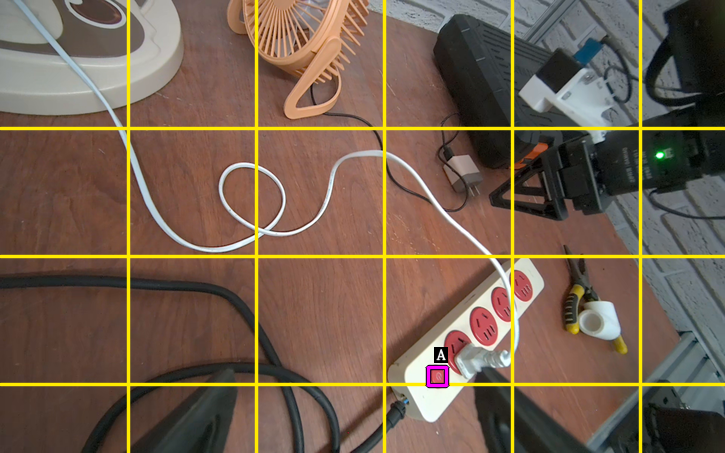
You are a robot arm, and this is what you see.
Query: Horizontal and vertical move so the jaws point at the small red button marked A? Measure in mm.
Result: Right by 69 mm, then down by 116 mm
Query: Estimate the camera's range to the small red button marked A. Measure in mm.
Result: 220 mm
